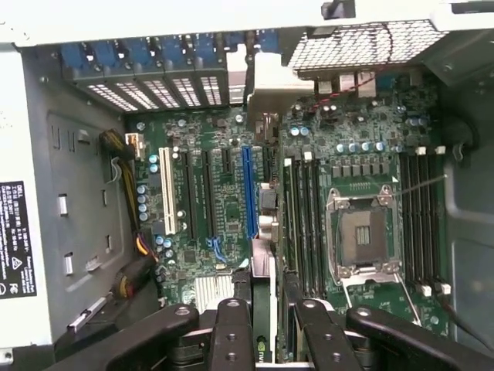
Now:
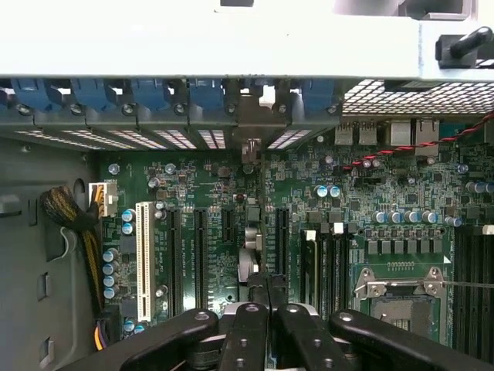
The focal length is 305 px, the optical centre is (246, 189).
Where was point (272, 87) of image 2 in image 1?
[243, 45]
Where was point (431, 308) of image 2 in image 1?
[385, 216]
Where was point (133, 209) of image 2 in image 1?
[157, 154]
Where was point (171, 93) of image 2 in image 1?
[183, 52]
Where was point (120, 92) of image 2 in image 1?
[153, 54]
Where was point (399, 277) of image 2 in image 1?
[359, 194]
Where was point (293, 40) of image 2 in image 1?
[246, 11]
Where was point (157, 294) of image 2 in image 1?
[179, 215]
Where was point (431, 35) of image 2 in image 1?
[318, 3]
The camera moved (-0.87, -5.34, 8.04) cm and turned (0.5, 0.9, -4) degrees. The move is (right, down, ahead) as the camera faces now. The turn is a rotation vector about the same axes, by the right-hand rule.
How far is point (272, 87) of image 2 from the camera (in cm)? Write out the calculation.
Same point in image 1: (243, 45)
Lens distortion: small
With the camera's turn undone = (243, 45) rotated by (-0.5, -0.9, 4) degrees = (248, 48)
Disparity in y = 48 − 87 = -39 px
Pixels from centre = 48 − 189 = -141 px
Depth = (focal length × move down − pixels from centre × move ahead) ÷ disparity = (305 × (-5.34) − (-141) × 8.04) ÷ (-39) = (-1628.7 − (-1133.64)) ÷ (-39) = -495.06 ÷ (-39) = 12.7 cm
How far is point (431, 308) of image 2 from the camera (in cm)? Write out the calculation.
Same point in image 1: (385, 216)
Lens distortion: small
With the camera's turn undone = (385, 216) rotated by (-0.5, -0.9, 4) degrees = (377, 228)
Disparity in y = 228 − 308 = -80 px
Pixels from centre = 228 − 189 = 39 px
Depth = (focal length × move down − pixels from centre × move ahead) ÷ disparity = (305 × (-5.34) − 39 × 8.04) ÷ (-80) = (-1628.7 − 313.56) ÷ (-80) = -1942.26 ÷ (-80) = 24.3 cm
